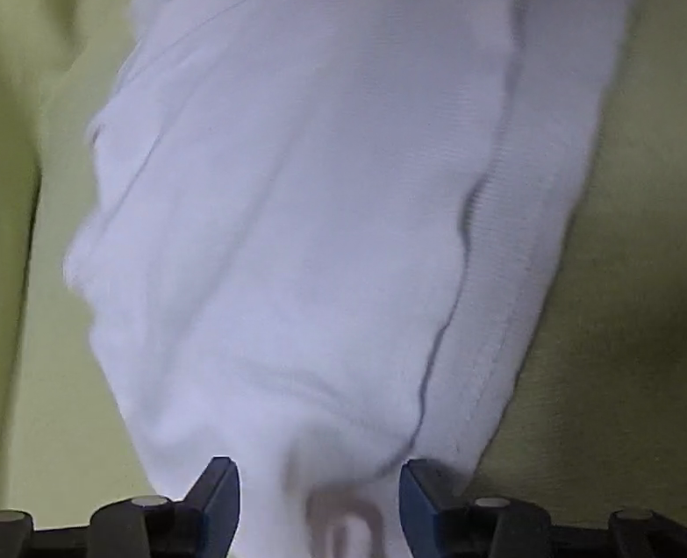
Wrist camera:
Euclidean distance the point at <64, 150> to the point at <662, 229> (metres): 0.555
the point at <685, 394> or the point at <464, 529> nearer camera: point at <464, 529>
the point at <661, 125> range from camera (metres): 0.167
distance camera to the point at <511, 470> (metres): 0.172
